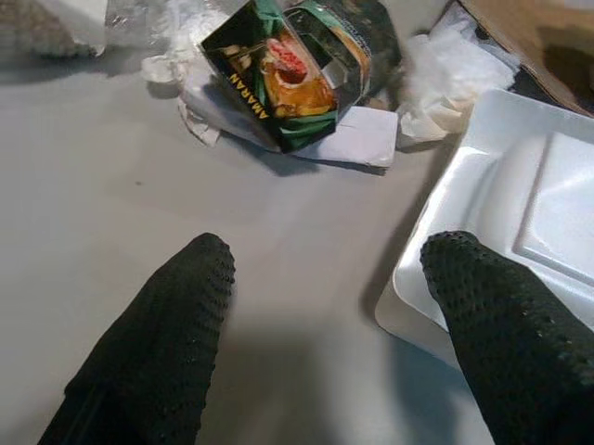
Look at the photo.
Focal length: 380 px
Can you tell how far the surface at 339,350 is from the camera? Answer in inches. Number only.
5.1

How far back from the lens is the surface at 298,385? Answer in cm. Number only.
12.3

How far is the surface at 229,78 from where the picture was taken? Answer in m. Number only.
0.148

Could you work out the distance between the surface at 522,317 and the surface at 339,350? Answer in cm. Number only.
7.5

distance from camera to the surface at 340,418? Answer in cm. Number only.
11.8

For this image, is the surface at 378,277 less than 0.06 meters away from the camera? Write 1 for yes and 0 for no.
0

